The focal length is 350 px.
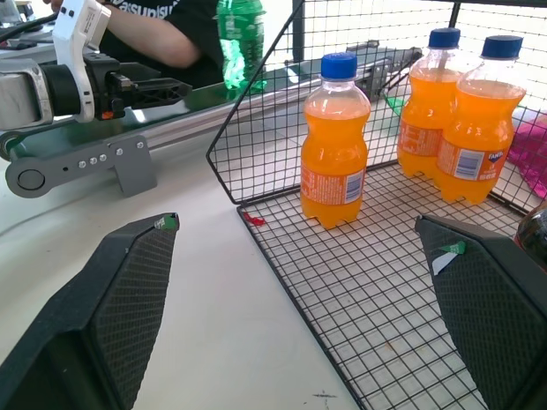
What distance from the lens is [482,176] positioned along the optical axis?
13.32 inches

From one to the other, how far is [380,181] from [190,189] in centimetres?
22.7

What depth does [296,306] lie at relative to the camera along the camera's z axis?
10.57 inches

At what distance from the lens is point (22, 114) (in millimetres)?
305

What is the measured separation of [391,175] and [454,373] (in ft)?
0.796

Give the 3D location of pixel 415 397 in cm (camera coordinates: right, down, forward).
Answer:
(8.7, 11.8, 21.3)

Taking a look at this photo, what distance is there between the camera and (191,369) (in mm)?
233

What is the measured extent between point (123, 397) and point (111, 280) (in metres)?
0.022

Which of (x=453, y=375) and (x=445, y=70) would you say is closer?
(x=453, y=375)

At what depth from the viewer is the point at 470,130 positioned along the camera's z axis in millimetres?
323

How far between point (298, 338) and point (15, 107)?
0.309 m

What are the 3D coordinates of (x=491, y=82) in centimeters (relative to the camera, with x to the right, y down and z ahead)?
(18.9, -10.6, 30.0)

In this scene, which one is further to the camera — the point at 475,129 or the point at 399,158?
the point at 399,158

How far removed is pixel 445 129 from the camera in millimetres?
349

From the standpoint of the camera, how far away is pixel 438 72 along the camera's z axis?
1.161 feet

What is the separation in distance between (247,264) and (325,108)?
15.0 centimetres

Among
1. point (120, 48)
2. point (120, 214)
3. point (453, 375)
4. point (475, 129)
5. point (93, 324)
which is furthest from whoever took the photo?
point (120, 48)

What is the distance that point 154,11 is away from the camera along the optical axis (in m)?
0.684

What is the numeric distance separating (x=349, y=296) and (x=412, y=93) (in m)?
0.240

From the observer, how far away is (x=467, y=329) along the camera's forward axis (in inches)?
3.04

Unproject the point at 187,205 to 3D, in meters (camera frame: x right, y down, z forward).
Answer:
(-0.097, 0.001, 0.392)

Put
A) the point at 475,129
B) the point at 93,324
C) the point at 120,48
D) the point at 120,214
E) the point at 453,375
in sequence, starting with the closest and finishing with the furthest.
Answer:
the point at 93,324 → the point at 453,375 → the point at 475,129 → the point at 120,214 → the point at 120,48

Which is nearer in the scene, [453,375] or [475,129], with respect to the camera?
[453,375]
